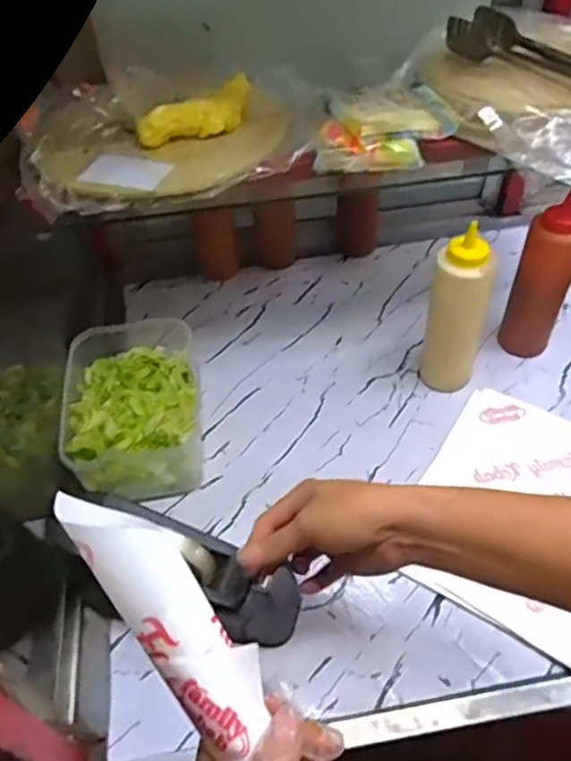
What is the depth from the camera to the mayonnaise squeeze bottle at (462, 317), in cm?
65.2
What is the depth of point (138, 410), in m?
0.628
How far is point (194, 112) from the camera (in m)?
0.585
